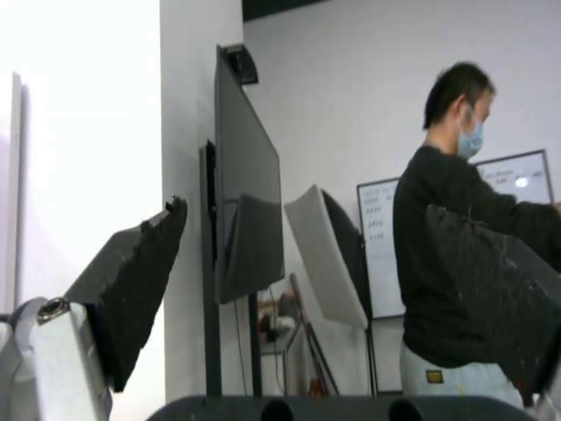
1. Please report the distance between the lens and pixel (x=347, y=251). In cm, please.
175cm
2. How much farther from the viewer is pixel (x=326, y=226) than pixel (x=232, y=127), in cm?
76cm
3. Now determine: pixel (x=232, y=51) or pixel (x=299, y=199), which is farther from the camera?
pixel (x=299, y=199)
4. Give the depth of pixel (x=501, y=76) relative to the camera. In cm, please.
282cm
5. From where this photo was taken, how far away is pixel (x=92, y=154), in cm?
94cm
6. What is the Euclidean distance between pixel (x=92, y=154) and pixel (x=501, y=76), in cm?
352cm
